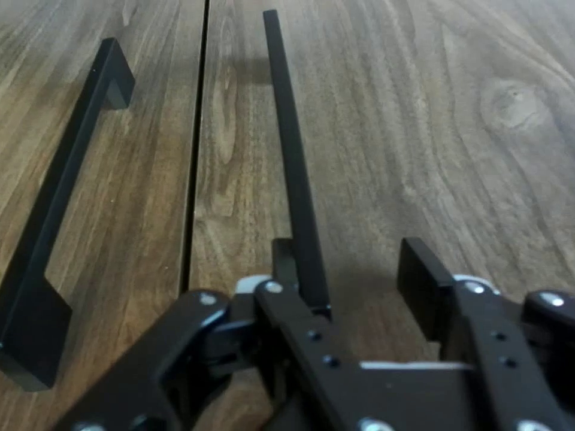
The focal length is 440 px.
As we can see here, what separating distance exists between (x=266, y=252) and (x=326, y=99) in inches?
4.68

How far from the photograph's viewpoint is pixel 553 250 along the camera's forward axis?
18.1 centimetres

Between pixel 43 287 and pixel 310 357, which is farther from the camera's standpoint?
pixel 43 287

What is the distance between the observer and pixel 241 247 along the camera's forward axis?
0.197 metres

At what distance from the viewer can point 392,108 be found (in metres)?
0.256

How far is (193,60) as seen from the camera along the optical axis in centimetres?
32.2

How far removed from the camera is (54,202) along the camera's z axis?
0.182m

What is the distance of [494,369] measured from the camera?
3.43 inches

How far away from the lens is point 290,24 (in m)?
0.340

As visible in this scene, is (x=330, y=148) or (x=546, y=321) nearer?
(x=546, y=321)

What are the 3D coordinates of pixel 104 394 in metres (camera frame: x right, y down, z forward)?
(-0.035, 0.035, 0.083)

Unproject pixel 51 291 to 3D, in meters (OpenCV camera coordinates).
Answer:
(-0.094, 0.030, 0.170)

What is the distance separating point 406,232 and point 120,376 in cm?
13.9

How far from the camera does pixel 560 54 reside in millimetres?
275

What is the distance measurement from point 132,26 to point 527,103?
31.4cm

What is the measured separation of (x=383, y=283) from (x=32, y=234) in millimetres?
141

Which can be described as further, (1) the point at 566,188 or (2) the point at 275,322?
(1) the point at 566,188
